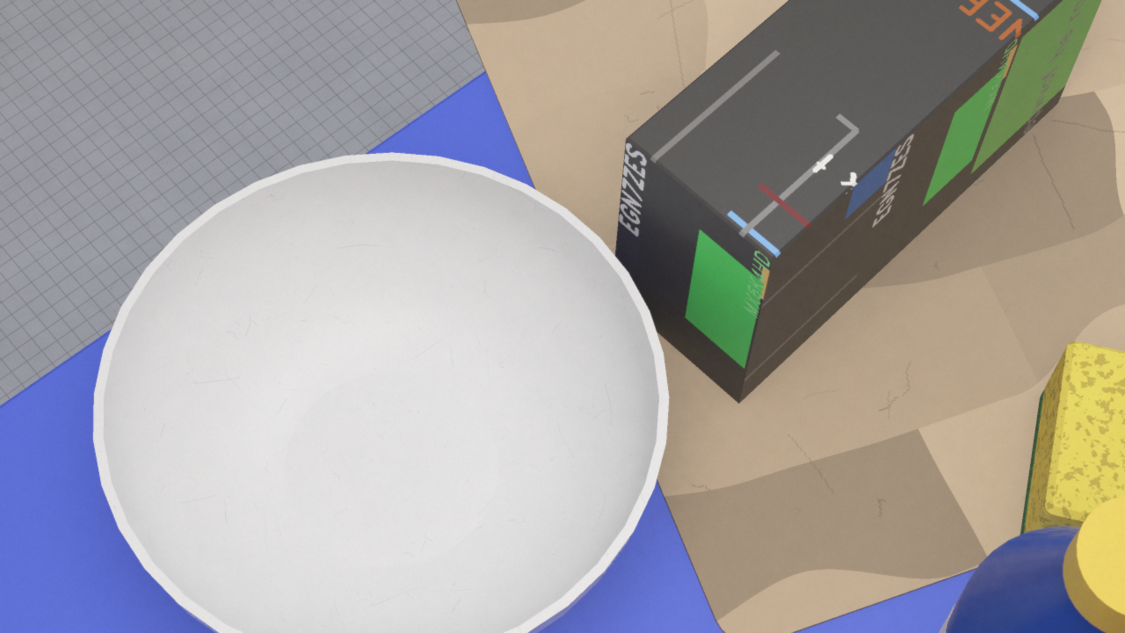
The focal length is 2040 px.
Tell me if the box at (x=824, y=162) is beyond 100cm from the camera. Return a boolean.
False
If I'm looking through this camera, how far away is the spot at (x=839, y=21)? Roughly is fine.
64cm
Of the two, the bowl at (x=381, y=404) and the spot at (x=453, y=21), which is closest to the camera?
The bowl at (x=381, y=404)
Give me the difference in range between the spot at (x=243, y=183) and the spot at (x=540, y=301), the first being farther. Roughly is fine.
83cm
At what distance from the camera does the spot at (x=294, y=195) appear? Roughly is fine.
66cm
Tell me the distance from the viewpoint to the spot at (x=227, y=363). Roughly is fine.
67cm
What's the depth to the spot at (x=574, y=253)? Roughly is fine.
66cm
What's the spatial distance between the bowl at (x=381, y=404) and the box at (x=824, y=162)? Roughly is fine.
17cm
